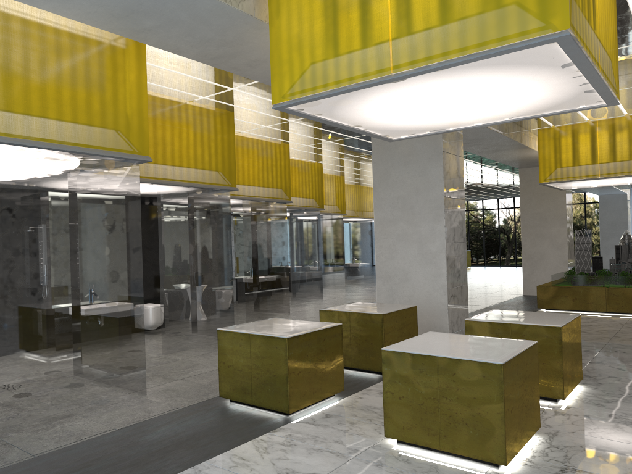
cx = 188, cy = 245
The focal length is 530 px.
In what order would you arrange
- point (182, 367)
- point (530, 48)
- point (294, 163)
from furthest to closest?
point (294, 163) > point (182, 367) > point (530, 48)

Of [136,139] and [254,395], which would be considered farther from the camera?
[136,139]

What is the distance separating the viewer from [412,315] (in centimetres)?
1025

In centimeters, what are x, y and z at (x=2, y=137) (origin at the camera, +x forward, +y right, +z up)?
(689, -242, 140)

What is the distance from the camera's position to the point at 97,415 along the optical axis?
25.2 ft

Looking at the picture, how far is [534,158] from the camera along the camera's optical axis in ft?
64.0

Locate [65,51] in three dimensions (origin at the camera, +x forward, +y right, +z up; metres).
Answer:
(7.62, -1.77, 2.80)

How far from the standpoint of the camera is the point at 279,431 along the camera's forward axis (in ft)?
22.4

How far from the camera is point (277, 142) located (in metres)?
17.8

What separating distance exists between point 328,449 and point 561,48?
476 cm

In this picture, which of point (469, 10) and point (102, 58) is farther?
point (102, 58)

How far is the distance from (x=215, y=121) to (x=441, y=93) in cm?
746

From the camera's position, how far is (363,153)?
2056 centimetres

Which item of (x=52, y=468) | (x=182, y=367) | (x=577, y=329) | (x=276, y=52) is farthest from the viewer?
(x=182, y=367)

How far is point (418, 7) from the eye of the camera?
5319 millimetres

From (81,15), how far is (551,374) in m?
8.15

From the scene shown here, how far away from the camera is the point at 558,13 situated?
14.8 feet

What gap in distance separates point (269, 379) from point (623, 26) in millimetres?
8379

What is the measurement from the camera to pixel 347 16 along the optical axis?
5858 mm

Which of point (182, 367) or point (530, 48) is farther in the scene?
point (182, 367)

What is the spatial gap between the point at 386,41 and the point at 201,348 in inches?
338

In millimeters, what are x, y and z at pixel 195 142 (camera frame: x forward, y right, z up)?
(12658, 200, 2469)

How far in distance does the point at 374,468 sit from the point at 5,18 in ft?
23.2
